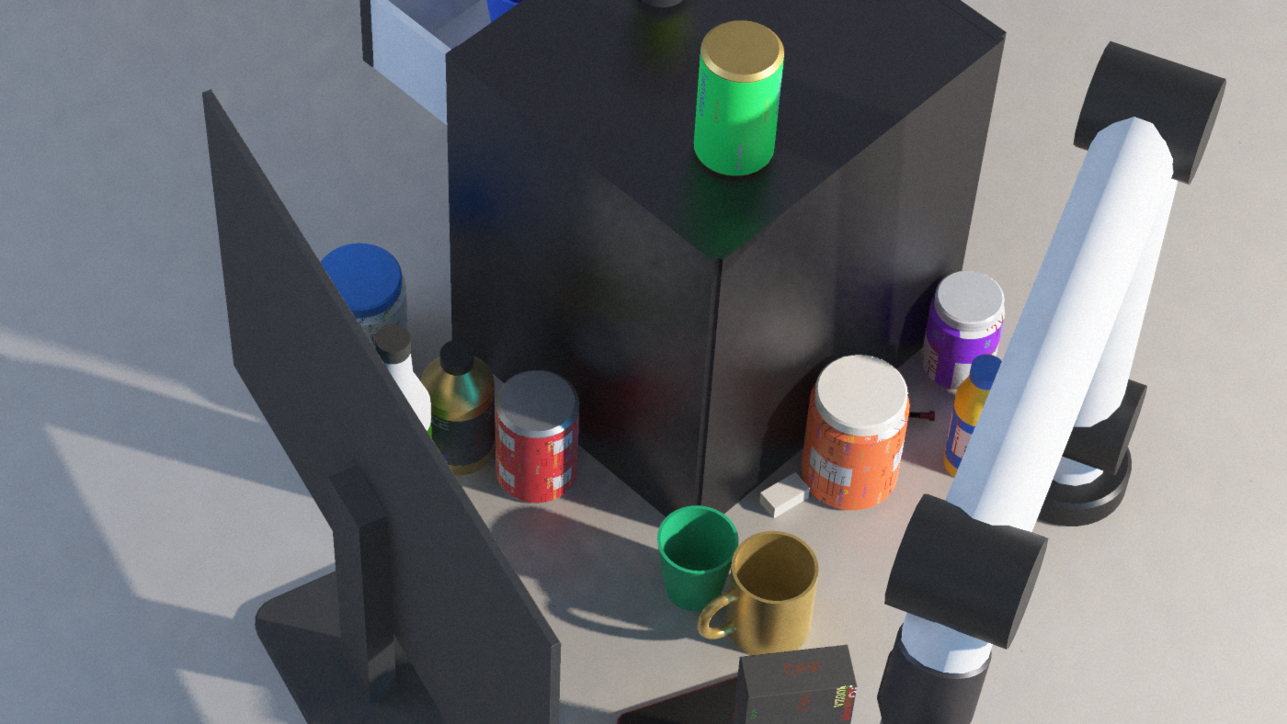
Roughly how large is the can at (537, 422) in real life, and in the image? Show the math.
Actual size ≈ 12.5 cm
Opposite edges: (537, 370), (537, 503)
Size in pixels = 503 - 370 = 133 px
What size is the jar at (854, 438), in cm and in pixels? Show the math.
Actual size ≈ 14.6 cm
Opposite edges: (845, 509), (865, 355)
Size in pixels = √((865 - 845)² + (509 - 355)²) = 155 px
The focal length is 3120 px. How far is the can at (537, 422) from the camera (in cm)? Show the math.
Distance from the camera = focal length · actual size / size in pixels = 3120 · 12.5 / 133 = 293.2 cm
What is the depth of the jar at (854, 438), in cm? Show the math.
Distance from the camera = focal length · actual size / size in pixels = 3120 · 14.6 / 155 = 293.9 cm
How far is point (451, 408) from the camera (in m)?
2.758
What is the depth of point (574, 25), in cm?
263.9
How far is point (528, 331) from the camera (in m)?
2.802
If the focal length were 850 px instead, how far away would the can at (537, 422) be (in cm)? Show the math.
Distance from the camera = focal length · actual size / size in pixels = 850 · 12.5 / 133 = 79.9 cm
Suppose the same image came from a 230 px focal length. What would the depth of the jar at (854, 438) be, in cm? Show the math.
Distance from the camera = focal length · actual size / size in pixels = 230 · 14.6 / 155 = 21.7 cm
